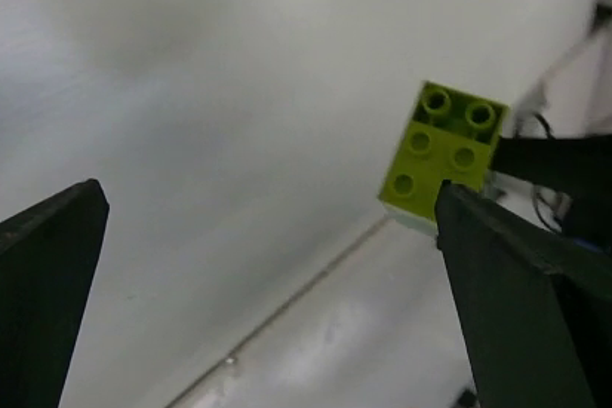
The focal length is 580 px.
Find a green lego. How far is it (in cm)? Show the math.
Position in the image: (452, 135)
Edges: (401, 142), (485, 176)
Size in the image = sqrt((485 - 401)^2 + (176 - 142)^2) = 91 px
Real size: about 3.1 cm
Distance = focal length * real size / size in the image = 580 * 3.1 / 91 = 19.8 cm
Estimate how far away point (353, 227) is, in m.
0.462
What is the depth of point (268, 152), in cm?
35.2
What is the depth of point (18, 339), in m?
0.104
